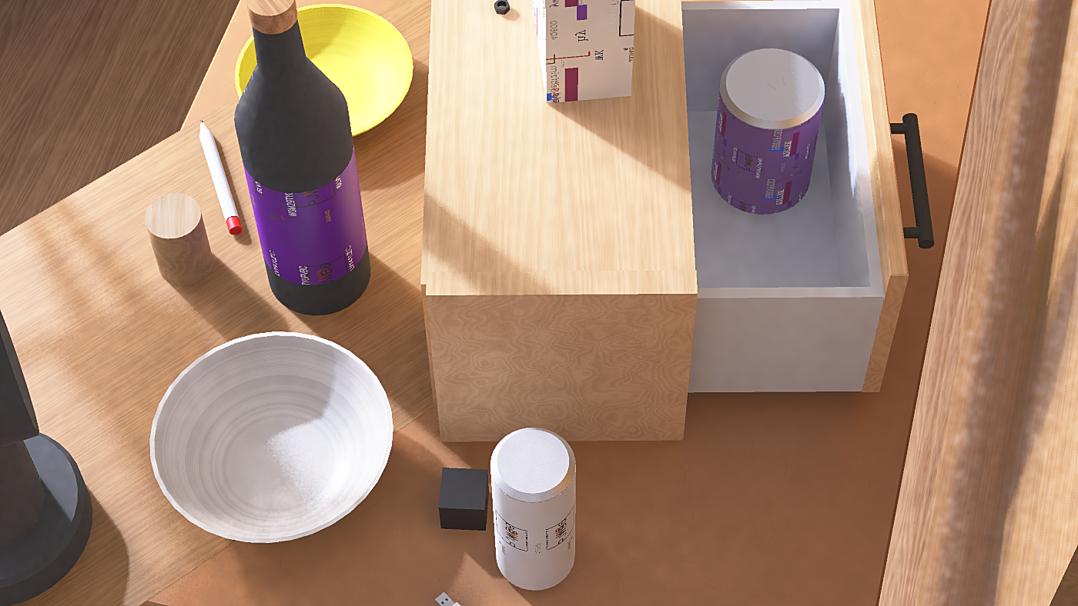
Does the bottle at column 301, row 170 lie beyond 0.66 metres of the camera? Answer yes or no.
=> Yes
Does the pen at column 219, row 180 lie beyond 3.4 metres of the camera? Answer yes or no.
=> No
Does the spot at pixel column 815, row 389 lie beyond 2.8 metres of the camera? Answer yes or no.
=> No
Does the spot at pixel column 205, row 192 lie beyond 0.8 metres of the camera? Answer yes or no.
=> Yes
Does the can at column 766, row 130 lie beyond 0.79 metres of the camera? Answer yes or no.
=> Yes
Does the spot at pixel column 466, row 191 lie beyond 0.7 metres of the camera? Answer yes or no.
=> Yes
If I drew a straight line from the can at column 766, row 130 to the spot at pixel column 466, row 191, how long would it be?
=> 0.23 metres
